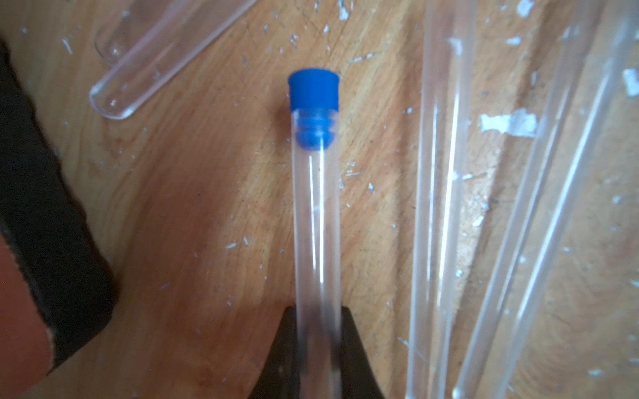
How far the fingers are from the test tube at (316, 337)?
0.6 inches.
